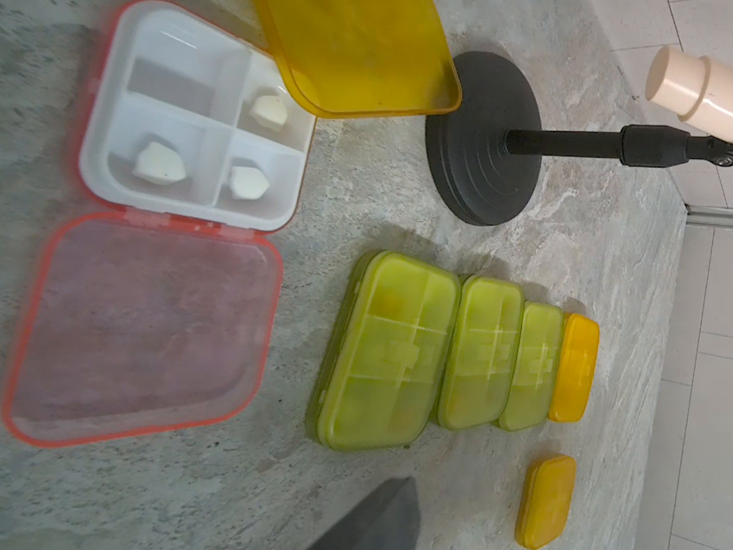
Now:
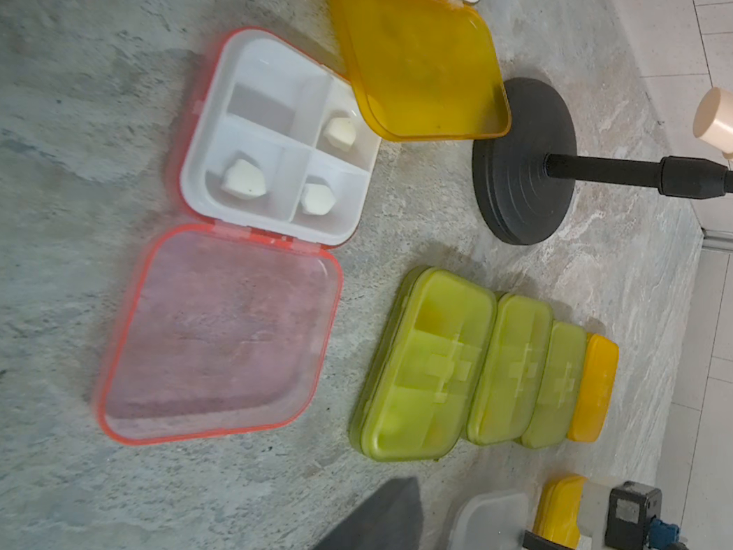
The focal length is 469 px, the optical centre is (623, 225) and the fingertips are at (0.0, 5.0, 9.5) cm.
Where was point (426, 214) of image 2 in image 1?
[377, 196]
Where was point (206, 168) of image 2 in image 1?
[108, 151]
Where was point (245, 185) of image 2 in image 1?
[160, 169]
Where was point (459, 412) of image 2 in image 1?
[426, 398]
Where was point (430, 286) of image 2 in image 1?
[383, 270]
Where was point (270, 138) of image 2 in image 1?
[183, 117]
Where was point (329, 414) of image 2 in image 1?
[281, 406]
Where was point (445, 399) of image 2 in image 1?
[409, 385]
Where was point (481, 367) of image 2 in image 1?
[448, 351]
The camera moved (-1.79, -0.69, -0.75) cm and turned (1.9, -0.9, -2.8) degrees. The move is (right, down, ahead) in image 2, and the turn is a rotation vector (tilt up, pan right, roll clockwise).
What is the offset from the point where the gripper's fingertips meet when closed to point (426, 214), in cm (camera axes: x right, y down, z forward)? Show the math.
In image 1: (377, 196)
Lens distortion: small
Corrected for the turn = (377, 196) rotated by (-1.9, 0.9, 2.8) degrees = (388, 200)
Disparity in x = 388 - 426 = -38 px
Pixels from centre = 388 - 623 = -235 px
Depth = (focal length * move right - pixels from centre * move ahead) / disparity = (469 * (-1.79) - (-235) * (-0.75)) / (-38) = (-839.51 - 176.25) / (-38) = -1015.76 / (-38) = 26.7 cm
Right of the camera = (x - centre x) * depth / focal length = (426 - 623) * 26.7 / 469 = -11.2 cm
Down from the camera = (y - centre y) * depth / focal length = (214 - 225) * 26.7 / 469 = -0.6 cm
From the fingertips = (right, down, depth) - fingertips = (-11.2, -0.6, 26.7) - (0.0, 5.0, 9.5) = (-11.2, -5.6, 17.2) cm
Between the fingers? no
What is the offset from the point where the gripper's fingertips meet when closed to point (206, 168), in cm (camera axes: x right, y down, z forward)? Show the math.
In image 1: (108, 151)
Lens distortion: small
Corrected for the turn = (108, 151) rotated by (-1.9, 0.9, 2.8) degrees = (130, 144)
Disparity in x = 130 - 206 = -76 px
Pixels from centre = 130 - 623 = -493 px
Depth = (focal length * move right - pixels from centre * move ahead) / disparity = (469 * (-1.79) - (-493) * (-0.75)) / (-76) = (-839.51 - 369.75) / (-76) = -1209.26 / (-76) = 15.9 cm
Right of the camera = (x - centre x) * depth / focal length = (206 - 623) * 15.9 / 469 = -14.1 cm
Down from the camera = (y - centre y) * depth / focal length = (168 - 225) * 15.9 / 469 = -1.9 cm
From the fingertips = (right, down, depth) - fingertips = (-14.1, -1.9, 15.9) - (0.0, 5.0, 9.5) = (-14.1, -6.9, 6.4) cm
Between the fingers? no
